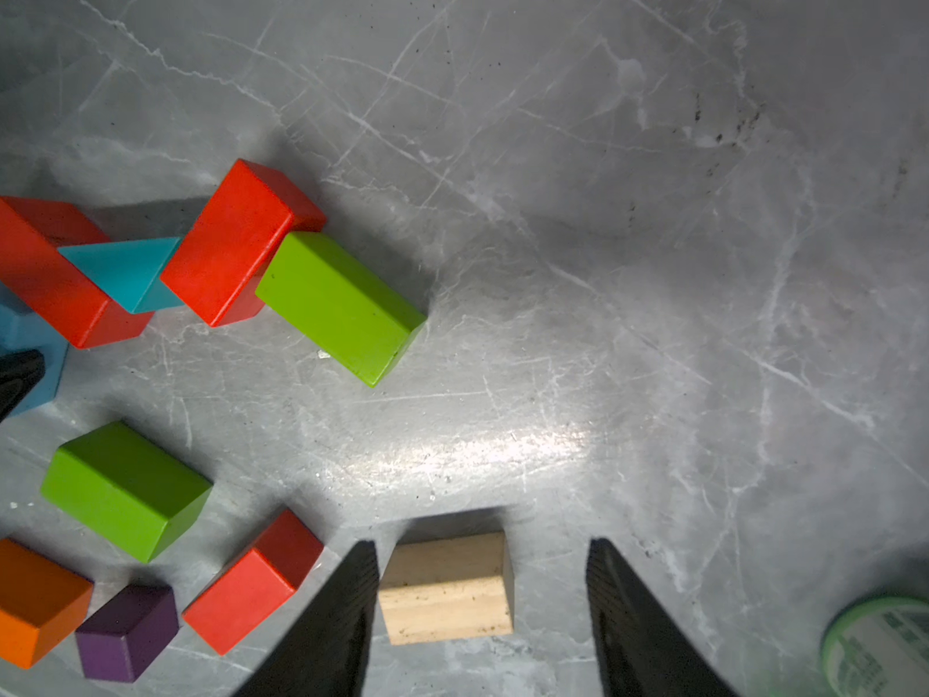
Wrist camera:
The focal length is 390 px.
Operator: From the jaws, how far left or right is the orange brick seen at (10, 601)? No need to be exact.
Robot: Estimate: 10 inches left.
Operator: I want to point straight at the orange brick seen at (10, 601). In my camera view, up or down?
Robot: It has to go down to point at the orange brick seen at (10, 601).
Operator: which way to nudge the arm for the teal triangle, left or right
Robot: The teal triangle? left.
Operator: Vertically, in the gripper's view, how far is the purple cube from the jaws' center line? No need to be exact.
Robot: Offset is 5 inches down.
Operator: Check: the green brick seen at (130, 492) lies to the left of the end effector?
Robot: yes
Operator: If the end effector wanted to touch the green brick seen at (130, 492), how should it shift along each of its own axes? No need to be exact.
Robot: The hand-frame displacement from the fingertips to the green brick seen at (130, 492) is 6 inches left, 2 inches down and 3 inches forward.
